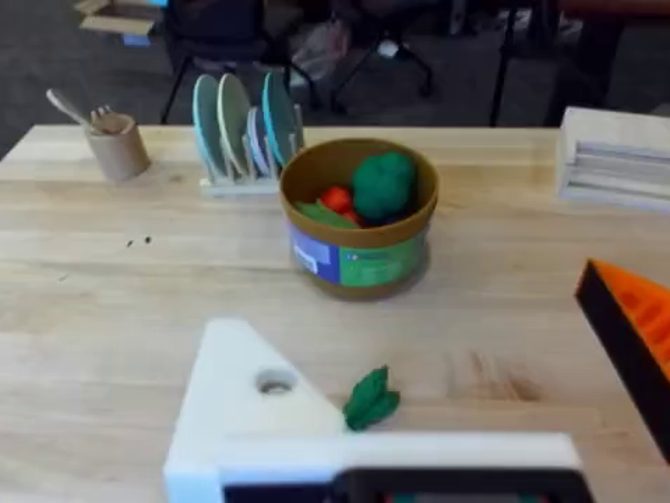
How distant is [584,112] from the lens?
0.596 m

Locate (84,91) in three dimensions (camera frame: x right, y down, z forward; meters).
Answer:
(-1.379, -0.880, 2.833)

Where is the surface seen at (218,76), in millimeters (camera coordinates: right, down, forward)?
(-648, -975, 2854)

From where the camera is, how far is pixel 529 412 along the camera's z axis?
0.385 meters

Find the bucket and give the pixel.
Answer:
(362, 222)

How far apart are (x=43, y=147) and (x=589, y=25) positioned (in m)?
1.385

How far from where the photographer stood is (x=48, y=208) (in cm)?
59.6

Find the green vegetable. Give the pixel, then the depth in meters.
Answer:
(370,398), 0.373 meters

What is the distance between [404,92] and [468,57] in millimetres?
576

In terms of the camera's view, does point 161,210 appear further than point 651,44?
No

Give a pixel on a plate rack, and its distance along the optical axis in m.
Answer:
(240, 186), 0.593 m

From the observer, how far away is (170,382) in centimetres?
42.2

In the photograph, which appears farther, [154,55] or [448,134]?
[154,55]

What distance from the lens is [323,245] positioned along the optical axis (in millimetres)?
418

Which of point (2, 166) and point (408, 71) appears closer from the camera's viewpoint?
point (2, 166)

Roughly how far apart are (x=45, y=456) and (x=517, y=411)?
14.06 inches

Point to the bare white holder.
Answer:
(243,405)

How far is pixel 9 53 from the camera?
3.278 meters

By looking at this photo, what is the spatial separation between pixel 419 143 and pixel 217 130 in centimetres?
25.9

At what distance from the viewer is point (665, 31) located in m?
2.970

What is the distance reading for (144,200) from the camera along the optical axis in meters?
0.599
